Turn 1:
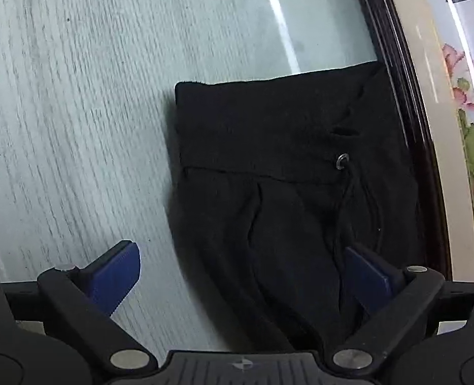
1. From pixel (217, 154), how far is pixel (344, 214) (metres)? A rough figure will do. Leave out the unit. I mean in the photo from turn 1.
0.15
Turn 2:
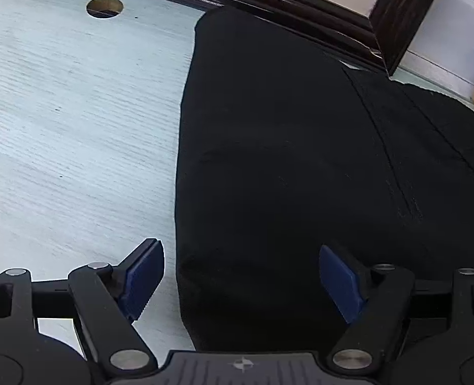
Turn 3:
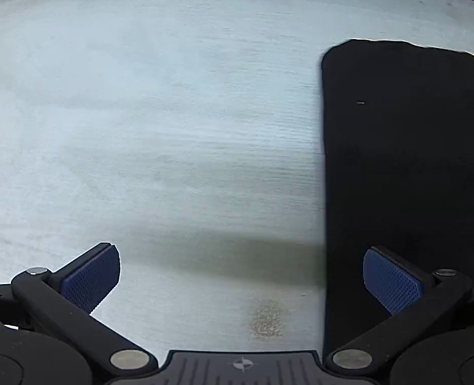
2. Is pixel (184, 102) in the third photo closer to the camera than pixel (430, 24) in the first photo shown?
yes
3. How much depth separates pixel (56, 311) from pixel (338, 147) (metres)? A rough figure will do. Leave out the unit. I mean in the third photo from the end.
0.24
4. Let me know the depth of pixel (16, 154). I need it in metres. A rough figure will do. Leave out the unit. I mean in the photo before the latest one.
0.23
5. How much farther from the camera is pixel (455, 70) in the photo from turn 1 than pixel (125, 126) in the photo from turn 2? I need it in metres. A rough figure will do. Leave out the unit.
0.21
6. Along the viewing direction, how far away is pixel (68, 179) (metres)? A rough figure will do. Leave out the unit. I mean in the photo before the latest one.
0.23
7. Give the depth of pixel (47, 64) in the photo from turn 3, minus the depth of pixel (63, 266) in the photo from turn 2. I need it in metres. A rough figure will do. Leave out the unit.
0.10
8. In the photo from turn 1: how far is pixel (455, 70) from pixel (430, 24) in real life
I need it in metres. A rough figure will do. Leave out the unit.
0.08
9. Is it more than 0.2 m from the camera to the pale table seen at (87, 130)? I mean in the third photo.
yes
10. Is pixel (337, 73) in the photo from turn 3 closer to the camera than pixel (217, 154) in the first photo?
no
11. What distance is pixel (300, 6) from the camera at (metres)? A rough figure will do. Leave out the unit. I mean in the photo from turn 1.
0.36
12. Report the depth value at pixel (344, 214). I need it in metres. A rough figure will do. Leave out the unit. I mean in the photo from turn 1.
0.32
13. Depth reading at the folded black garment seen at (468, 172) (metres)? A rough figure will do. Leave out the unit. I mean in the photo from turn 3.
0.24
